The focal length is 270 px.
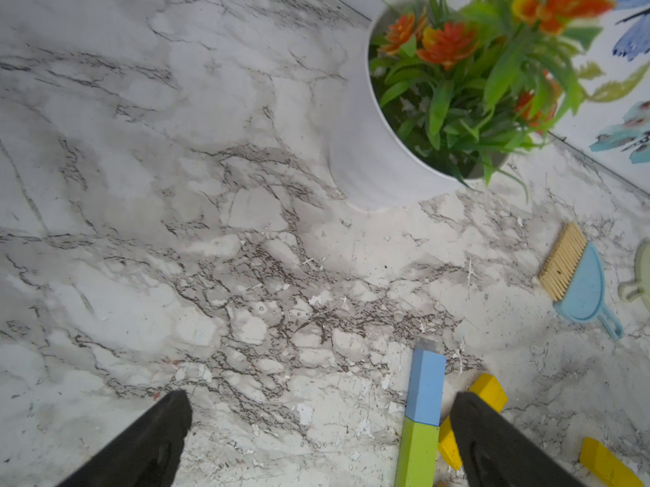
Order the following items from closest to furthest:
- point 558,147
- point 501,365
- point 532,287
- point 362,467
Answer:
point 362,467, point 501,365, point 532,287, point 558,147

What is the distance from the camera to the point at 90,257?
20.0 cm

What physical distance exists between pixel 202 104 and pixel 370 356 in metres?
0.270

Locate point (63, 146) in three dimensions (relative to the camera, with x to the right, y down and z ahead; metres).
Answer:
(-0.201, -0.070, 0.206)

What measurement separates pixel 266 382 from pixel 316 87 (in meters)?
0.276

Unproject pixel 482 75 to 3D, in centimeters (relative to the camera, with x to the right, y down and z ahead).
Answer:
(8.1, -8.1, 14.4)

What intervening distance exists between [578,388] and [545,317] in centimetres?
9.4

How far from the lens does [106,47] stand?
0.749 ft

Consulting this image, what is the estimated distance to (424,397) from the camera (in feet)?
0.850

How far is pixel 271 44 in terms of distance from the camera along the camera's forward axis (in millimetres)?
284

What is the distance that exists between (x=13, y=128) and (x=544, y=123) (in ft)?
1.141

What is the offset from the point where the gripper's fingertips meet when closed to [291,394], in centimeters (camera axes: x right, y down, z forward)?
(-2.7, 7.0, 13.9)

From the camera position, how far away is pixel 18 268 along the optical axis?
0.184 metres

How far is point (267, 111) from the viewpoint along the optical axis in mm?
269

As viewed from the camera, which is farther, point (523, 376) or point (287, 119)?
point (523, 376)

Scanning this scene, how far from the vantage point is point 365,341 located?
0.868 feet

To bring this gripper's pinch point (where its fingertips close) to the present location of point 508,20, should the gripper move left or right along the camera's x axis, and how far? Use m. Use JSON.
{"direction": "right", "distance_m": 0.076}

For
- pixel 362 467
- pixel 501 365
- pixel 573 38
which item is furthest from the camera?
pixel 501 365

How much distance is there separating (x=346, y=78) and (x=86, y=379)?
349 mm

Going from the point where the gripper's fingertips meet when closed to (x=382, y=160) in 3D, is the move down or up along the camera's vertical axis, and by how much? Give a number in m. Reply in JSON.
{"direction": "up", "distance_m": 0.105}

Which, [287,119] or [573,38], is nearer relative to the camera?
[573,38]

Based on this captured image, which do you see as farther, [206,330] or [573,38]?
[206,330]

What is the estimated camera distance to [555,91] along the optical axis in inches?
5.11

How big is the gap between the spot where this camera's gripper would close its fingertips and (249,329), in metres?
0.150

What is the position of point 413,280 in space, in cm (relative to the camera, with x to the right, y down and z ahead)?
(9.4, 3.8, 29.5)

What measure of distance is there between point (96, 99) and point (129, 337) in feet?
0.593

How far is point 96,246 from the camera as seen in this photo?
202 mm
